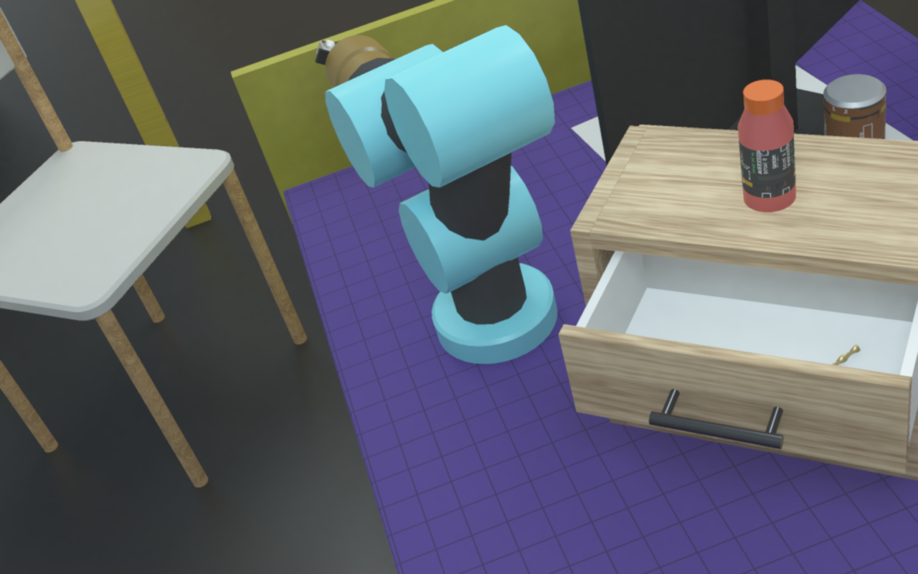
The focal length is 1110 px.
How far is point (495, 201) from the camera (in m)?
1.072
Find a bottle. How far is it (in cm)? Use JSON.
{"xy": [767, 148], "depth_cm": 87.4}
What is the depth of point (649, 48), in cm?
114.2
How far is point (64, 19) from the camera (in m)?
3.928
